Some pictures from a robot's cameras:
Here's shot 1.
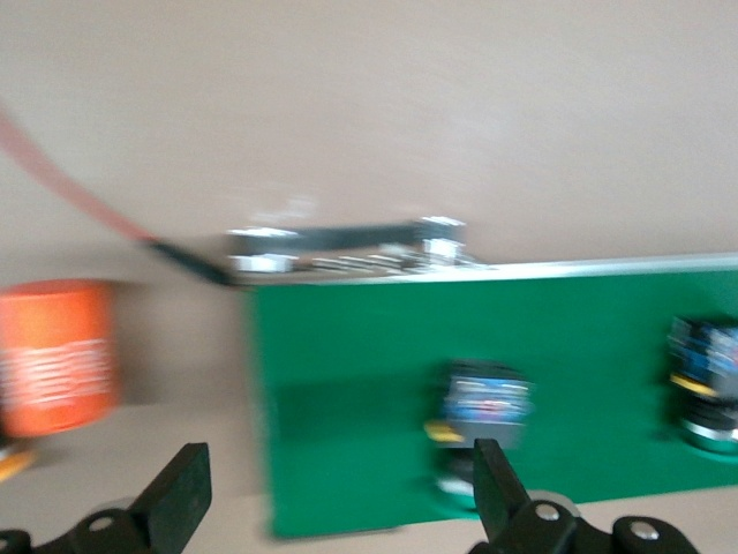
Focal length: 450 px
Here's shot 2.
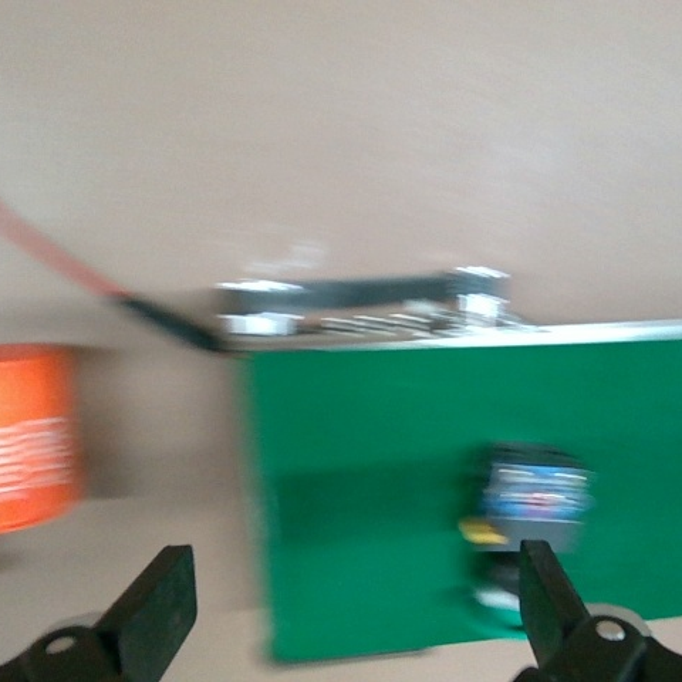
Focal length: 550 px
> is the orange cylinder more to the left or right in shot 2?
left
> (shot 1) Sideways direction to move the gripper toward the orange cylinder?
left
